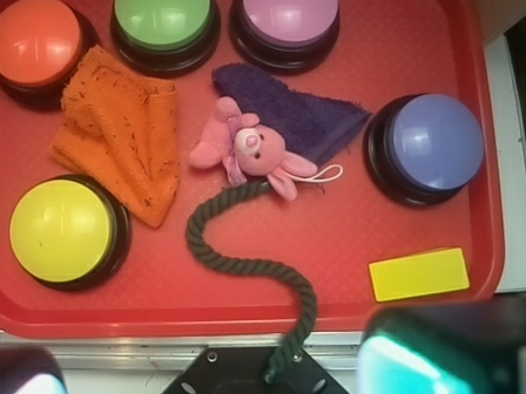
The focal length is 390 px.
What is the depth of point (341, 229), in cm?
29.9
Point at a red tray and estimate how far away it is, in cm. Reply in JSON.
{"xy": [215, 303], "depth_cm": 29.4}
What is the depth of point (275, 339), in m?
0.286
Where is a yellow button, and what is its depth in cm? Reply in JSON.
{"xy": [62, 230], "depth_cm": 25.9}
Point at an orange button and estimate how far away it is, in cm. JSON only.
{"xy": [36, 43], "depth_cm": 27.1}
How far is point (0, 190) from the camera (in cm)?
29.8
